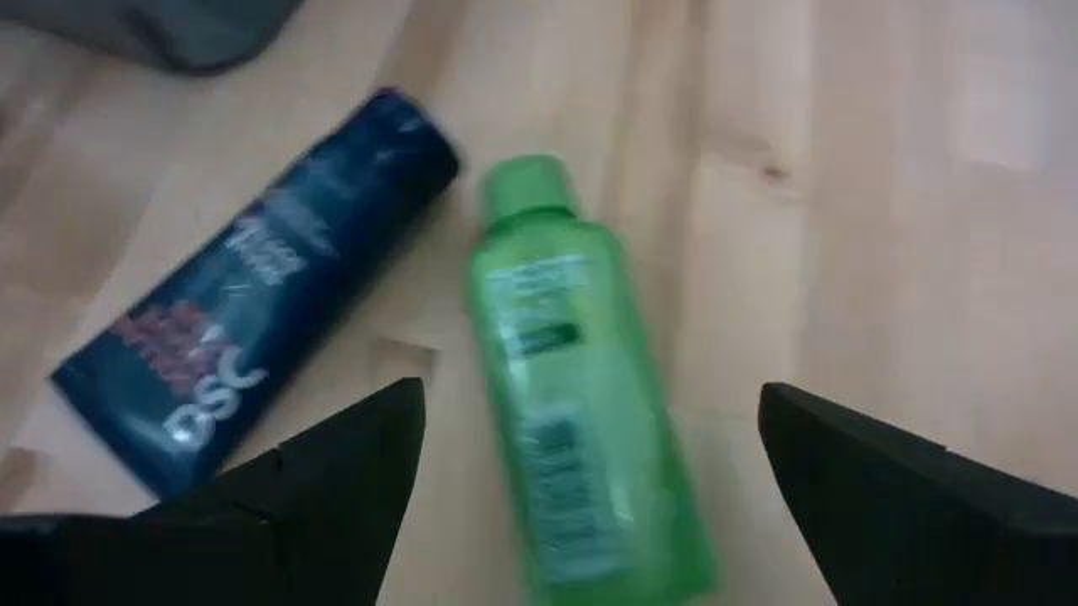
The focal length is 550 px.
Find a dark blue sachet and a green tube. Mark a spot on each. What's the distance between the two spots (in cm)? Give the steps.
Dark blue sachet: at (253, 354), depth ≈ 11.8 cm
Green tube: at (573, 386), depth ≈ 10.3 cm
Difference across the image ≈ 6.9 cm
Depth difference = 11.8 - 10.3 = 1.5 cm
Total distance = sqrt(difference across the image^2 + depth difference^2) = sqrt(6.9^2 + 1.5^2) = 7.1 cm
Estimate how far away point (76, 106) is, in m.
0.155
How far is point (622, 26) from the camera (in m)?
0.174
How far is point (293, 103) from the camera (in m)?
0.158
